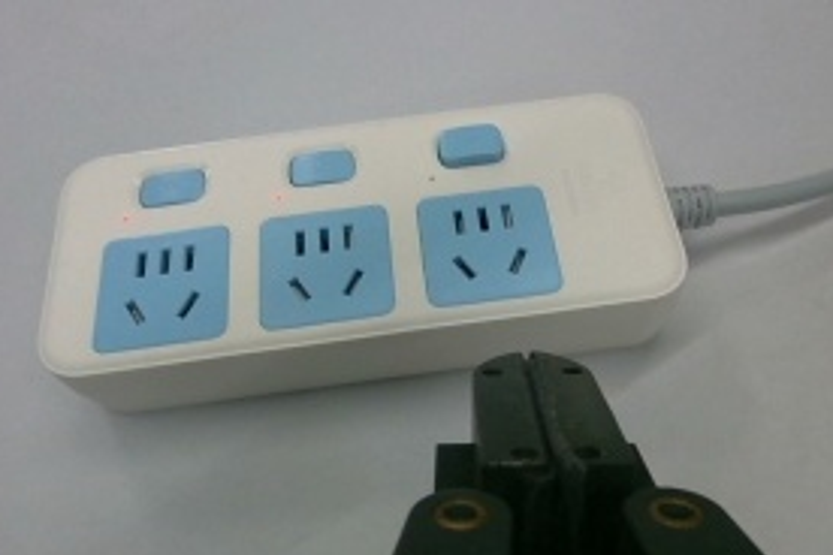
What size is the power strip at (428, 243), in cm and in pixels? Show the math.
Physical size ≈ 16.2 cm
Endpoints: (47, 293), (667, 212)
Size in pixels = √((667 - 47)² + (293 - 212)²) = 625 px
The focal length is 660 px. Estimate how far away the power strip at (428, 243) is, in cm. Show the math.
Depth = focal length × physical size / size in pixels = 660 × 16.2 / 625 = 17.1 cm
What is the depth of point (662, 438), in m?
0.177
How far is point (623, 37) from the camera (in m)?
0.240
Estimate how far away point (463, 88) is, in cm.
23.2
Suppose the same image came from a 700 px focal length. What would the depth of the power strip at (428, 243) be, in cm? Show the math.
Depth = focal length × physical size / size in pixels = 700 × 16.2 / 625 = 18.1 cm
